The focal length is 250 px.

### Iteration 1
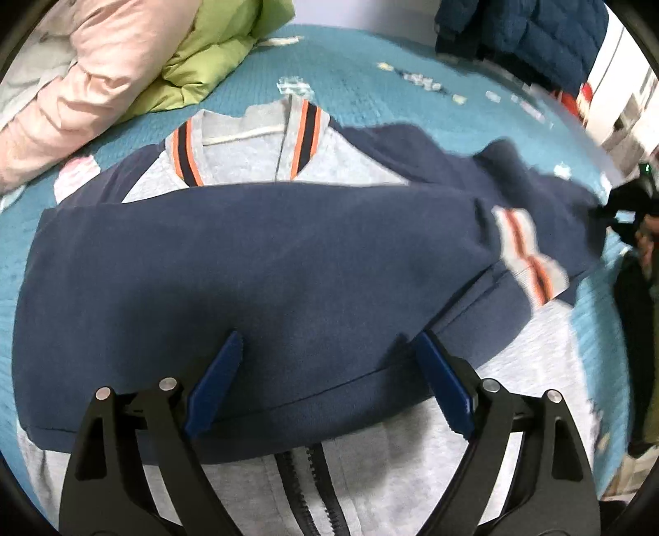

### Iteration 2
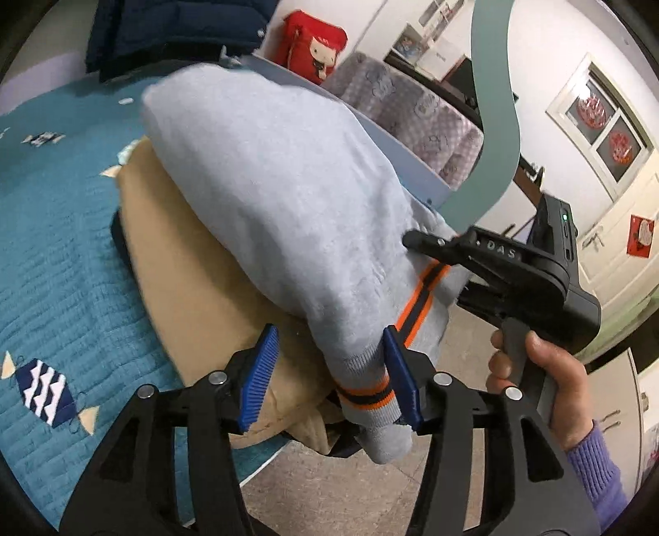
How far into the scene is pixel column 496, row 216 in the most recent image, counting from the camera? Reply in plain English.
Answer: Depth: 141.0 centimeters.
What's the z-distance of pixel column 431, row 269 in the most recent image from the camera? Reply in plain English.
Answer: Estimated at 18.3 centimeters.
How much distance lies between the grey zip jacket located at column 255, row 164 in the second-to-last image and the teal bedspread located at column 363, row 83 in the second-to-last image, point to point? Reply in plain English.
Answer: About 22.9 centimeters, straight-line.
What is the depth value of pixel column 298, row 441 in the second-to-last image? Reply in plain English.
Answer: 8.7 centimeters or so.
